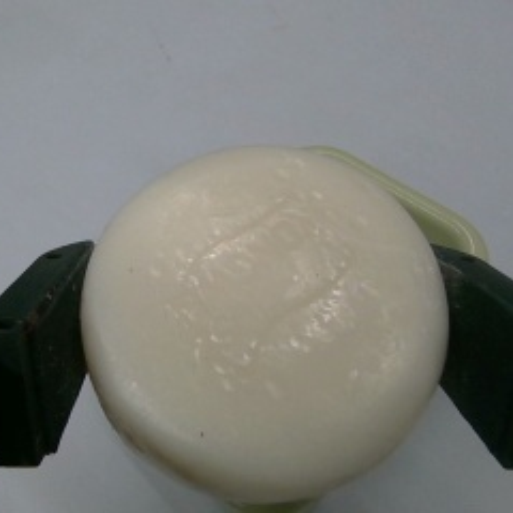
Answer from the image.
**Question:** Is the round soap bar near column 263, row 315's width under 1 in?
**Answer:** No

